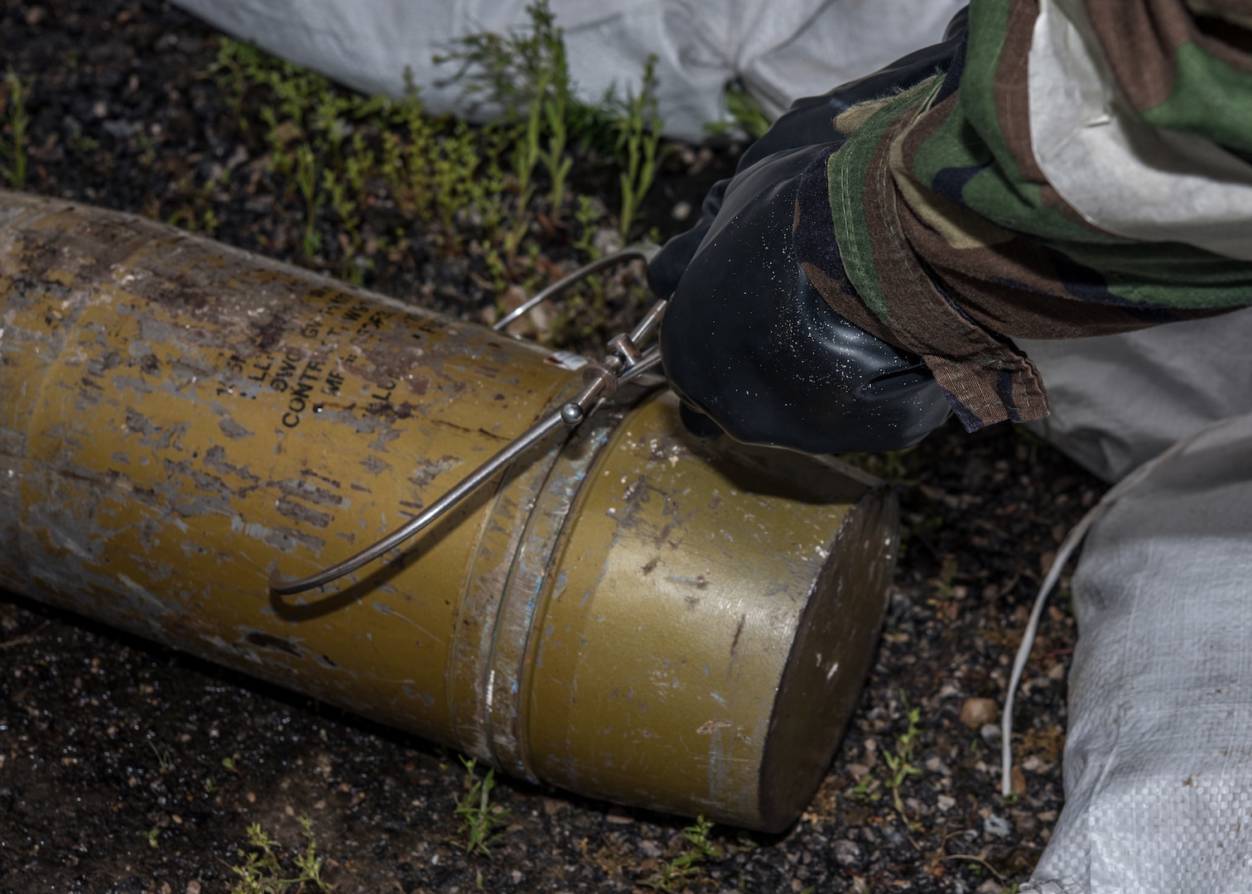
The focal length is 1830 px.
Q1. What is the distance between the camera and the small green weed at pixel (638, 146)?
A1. The small green weed at pixel (638, 146) sits about 87.1 centimetres away.

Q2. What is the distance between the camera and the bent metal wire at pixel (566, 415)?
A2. The bent metal wire at pixel (566, 415) sits about 55.9 centimetres away.

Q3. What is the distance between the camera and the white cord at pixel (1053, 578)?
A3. The white cord at pixel (1053, 578) sits about 67.2 centimetres away.

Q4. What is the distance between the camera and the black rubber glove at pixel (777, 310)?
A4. The black rubber glove at pixel (777, 310) sits about 52.9 centimetres away.

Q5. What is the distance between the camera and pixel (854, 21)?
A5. Pixel (854, 21) sits about 78.5 centimetres away.

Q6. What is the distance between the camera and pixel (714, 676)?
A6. Pixel (714, 676) sits about 57.5 centimetres away.

